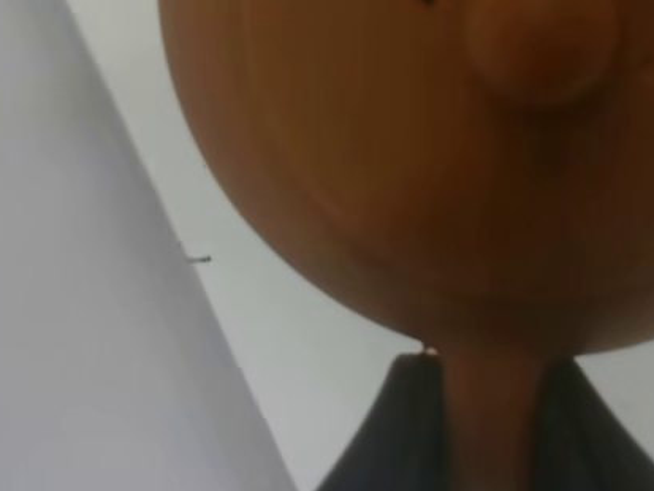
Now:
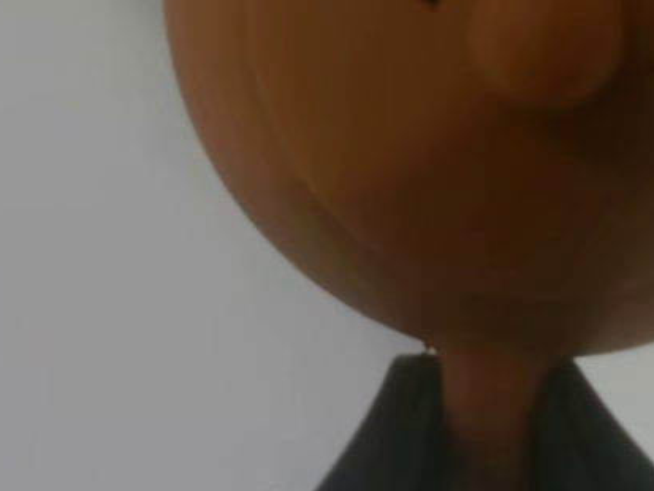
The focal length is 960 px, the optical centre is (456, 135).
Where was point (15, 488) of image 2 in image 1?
out of view
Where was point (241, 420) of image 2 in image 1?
out of view
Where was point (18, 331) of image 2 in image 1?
out of view
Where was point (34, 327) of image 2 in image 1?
out of view
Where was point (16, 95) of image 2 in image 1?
out of view
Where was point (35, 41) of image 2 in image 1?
out of view
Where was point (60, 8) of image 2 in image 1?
out of view
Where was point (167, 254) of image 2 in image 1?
out of view
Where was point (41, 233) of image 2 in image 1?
out of view
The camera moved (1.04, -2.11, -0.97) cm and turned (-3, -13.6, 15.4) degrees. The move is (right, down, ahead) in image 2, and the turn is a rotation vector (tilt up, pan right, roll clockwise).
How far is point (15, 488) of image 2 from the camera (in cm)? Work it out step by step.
Match in image 1: out of view, so can't triangulate
Depth by eye ≈ 29.6 cm
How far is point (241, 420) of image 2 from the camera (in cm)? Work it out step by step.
Match in image 1: out of view, so can't triangulate
Depth by eye ≈ 33.8 cm
